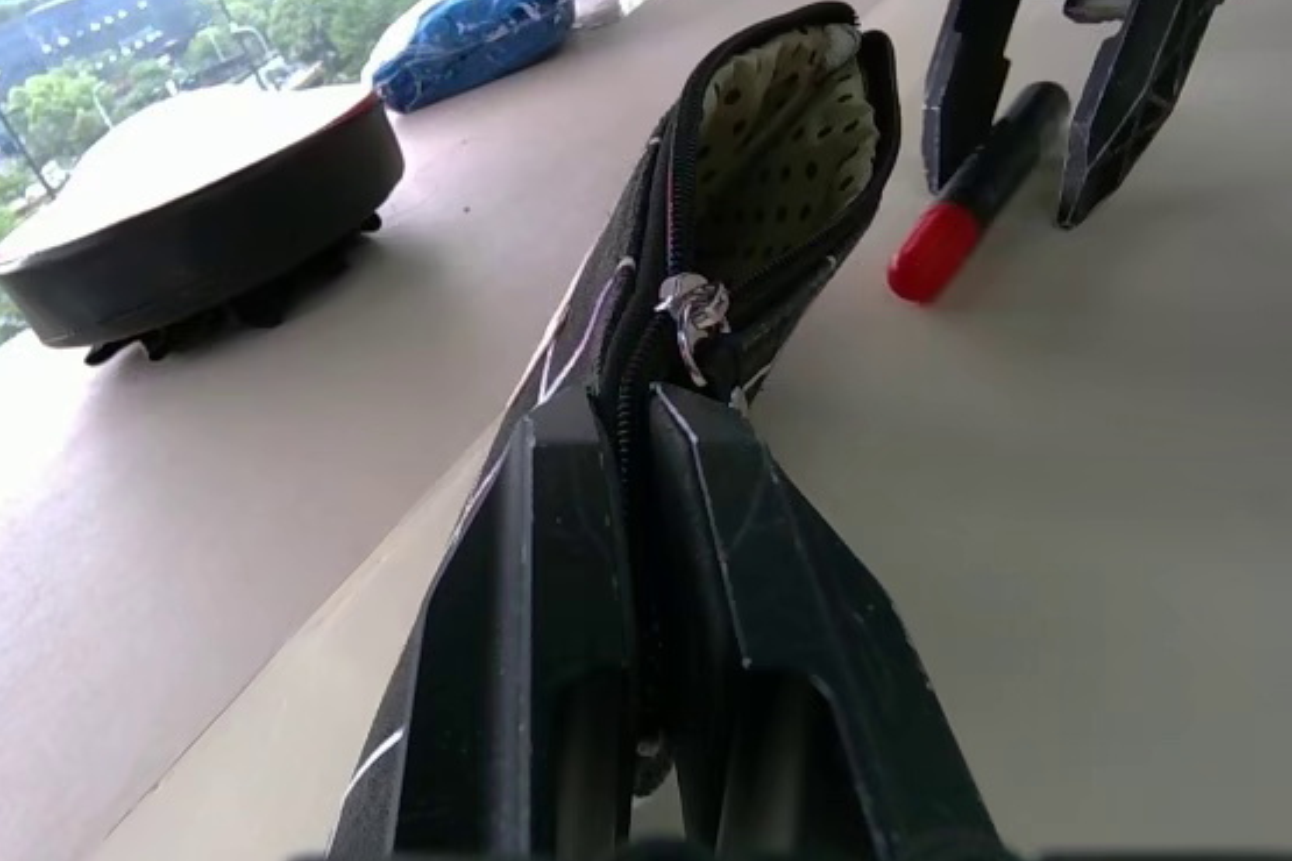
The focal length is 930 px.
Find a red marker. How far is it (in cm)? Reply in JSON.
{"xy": [990, 178], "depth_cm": 26.4}
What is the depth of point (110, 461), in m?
0.347
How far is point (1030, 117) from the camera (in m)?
0.284
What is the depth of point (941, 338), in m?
0.235
